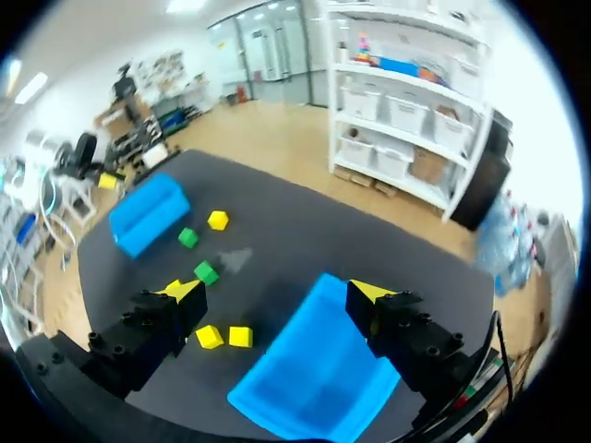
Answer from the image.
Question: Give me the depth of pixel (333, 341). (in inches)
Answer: 9.8 in

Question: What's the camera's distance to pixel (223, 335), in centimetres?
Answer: 27.5 cm

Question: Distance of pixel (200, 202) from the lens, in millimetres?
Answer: 507 mm

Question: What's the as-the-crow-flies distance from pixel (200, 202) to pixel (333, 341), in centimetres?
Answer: 46.2 cm

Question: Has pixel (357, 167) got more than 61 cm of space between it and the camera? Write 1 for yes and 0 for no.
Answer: 1

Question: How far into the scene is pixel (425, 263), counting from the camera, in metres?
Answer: 0.315 m

